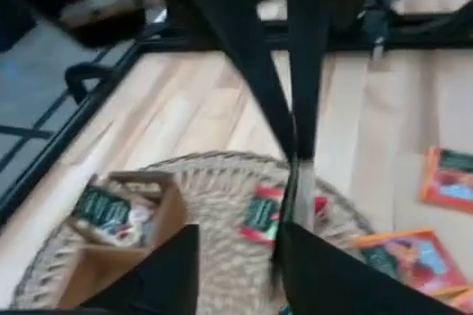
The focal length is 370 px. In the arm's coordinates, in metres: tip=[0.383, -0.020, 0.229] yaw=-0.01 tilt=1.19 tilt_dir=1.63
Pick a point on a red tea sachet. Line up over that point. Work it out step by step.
Red tea sachet: at (406, 254)
Spot straight below the gripper: below the image
Gap right in the image ≈ 0.130 m
Gap up in the image ≈ 0.126 m
Image right, in the arm's axes = (cos(yaw), sin(yaw)) = (cos(-0.01), sin(-0.01)) = (1.000, -0.010)
Image up, in the arm's axes = (-sin(yaw), cos(yaw)) = (0.010, 1.000)
Move = gap right × image right + gap up × image up = 0.130 × (1.000, -0.010) + 0.126 × (0.010, 1.000) = (0.131, 0.125) m
New position = tip + move = (0.383, -0.020) + (0.131, 0.125) = (0.514, 0.105) m
Distance to move = √(0.131² + 0.125²) = 0.181 m
Lined up before the move (within 0.02 m)? 0.181 ≥ 0.02, so no
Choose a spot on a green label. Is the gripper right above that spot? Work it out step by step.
Green label: at (470, 163)
Spot straight below the gripper: below the image
Gap right in the image ≈ 0.228 m
Gap up in the image ≈ 0.220 m
Image right, in the arm's axes = (cos(yaw), sin(yaw)) = (cos(-0.01), sin(-0.01)) = (1.000, -0.010)
Image up, in the arm's axes = (-sin(yaw), cos(yaw)) = (0.010, 1.000)
Move = gap right × image right + gap up × image up = 0.228 × (1.000, -0.010) + 0.220 × (0.010, 1.000) = (0.230, 0.218) m
New position = tip + move = (0.383, -0.020) + (0.230, 0.218) = (0.613, 0.198) m
Distance to move = √(0.230² + 0.218²) = 0.317 m
Lined up (within 0.02 m)? 0.317 ≥ 0.02, so no
